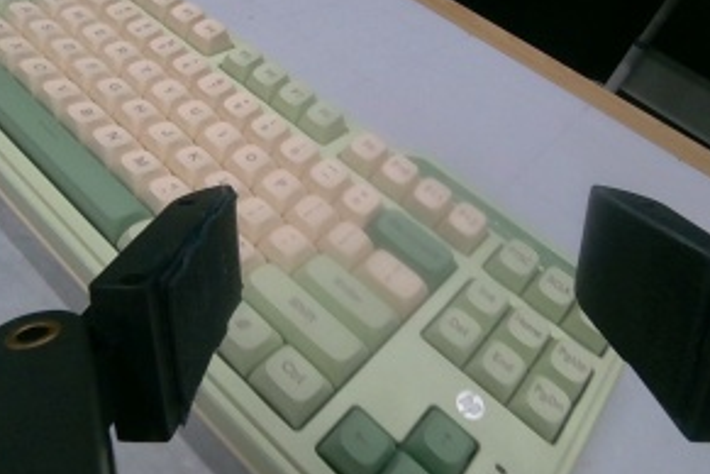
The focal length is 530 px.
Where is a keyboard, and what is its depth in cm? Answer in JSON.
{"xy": [415, 367], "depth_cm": 18.7}
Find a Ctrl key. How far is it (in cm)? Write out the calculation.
Position in the image: (286, 382)
Opposite edges: (266, 360), (314, 409)
Span in the image = √((314 - 266)² + (409 - 360)²) = 69 px
Physical span ≈ 2.1 cm
Distance from the camera = focal length · physical span / span in the image = 530 · 2.1 / 69 = 16.1 cm
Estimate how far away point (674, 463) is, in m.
0.217
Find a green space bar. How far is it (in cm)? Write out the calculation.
Position in the image: (71, 167)
Opposite edges: (35, 160), (64, 130)
Span in the image = √((64 - 35)² + (160 - 130)²) = 42 px
Physical span ≈ 1.6 cm
Distance from the camera = focal length · physical span / span in the image = 530 · 1.6 / 42 = 20.2 cm
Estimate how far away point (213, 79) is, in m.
0.257
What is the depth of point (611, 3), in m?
1.539
